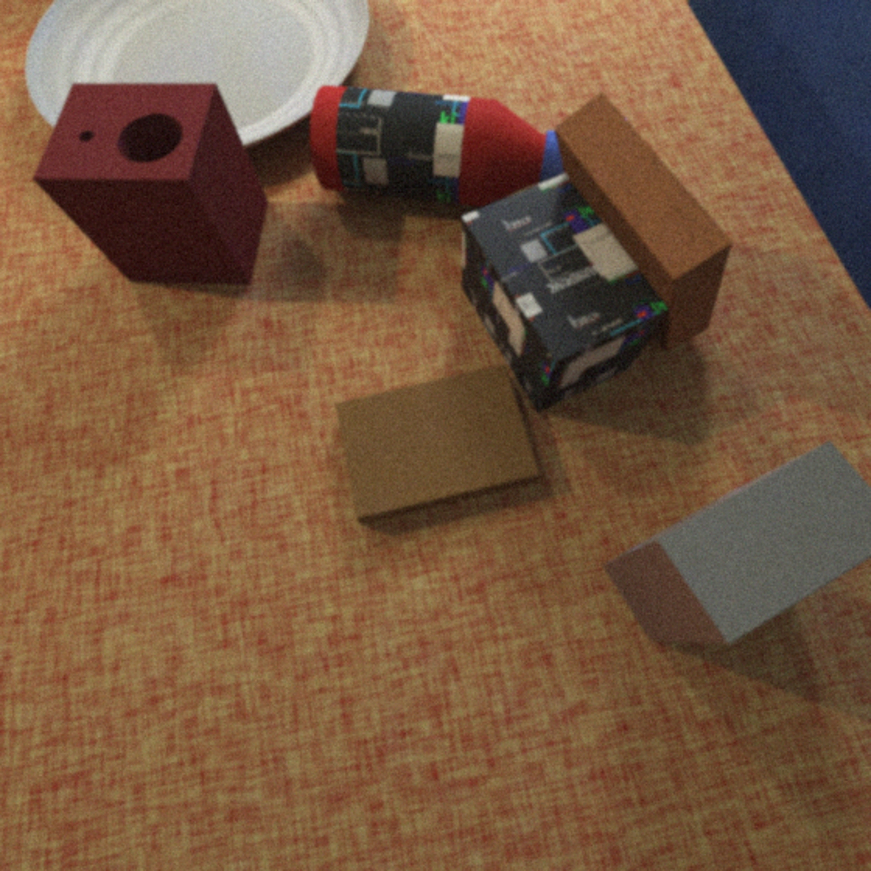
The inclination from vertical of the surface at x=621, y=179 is 68°.
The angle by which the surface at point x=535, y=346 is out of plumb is 1°.
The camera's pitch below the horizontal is 69°.
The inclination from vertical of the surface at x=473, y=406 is 90°.
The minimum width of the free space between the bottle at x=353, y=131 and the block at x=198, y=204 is 0.039 metres.
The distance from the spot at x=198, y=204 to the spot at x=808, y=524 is 0.295 metres.
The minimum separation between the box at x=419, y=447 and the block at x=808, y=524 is 0.050 metres.
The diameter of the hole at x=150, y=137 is 0.032 metres.
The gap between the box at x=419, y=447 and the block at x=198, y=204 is 0.105 metres.
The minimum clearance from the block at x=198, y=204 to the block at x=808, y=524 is 0.255 metres.
